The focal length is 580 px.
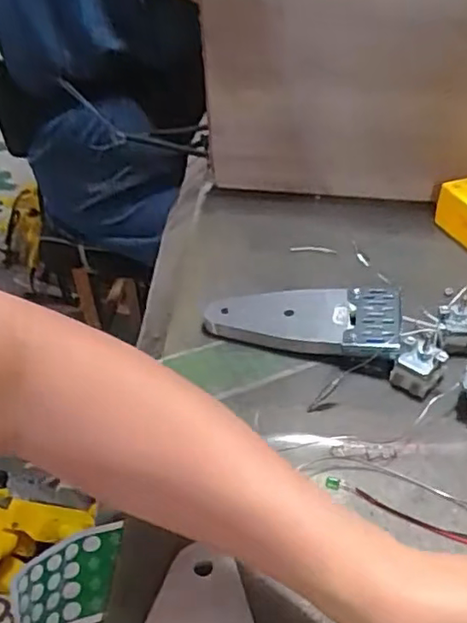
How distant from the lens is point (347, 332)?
444mm

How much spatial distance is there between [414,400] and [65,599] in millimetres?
268

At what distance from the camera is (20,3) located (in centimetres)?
106.4

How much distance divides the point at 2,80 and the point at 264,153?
0.721 meters

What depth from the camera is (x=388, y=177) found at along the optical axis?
652mm

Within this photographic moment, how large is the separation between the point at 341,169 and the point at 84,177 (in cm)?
55.8

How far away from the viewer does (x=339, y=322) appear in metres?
0.468

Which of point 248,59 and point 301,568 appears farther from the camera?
point 248,59

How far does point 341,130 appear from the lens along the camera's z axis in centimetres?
63.9

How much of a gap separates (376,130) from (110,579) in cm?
50.2

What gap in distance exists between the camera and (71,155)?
42.73 inches

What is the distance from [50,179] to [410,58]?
72.3 cm

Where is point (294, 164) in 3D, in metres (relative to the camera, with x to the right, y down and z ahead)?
(0.071, -0.143, 0.655)

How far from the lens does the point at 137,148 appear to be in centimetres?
100.3

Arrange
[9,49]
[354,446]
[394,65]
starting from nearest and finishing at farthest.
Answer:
[354,446]
[394,65]
[9,49]

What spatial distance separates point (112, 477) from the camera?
26.8 centimetres

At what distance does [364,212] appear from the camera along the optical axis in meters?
0.641

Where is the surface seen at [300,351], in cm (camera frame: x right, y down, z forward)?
(5.4, 3.5, 45.4)

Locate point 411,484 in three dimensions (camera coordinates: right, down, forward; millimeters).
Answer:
(117, 114, 354)

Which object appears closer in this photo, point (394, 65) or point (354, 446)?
point (354, 446)

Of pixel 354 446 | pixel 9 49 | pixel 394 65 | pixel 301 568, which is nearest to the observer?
pixel 301 568

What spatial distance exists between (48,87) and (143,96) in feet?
0.481
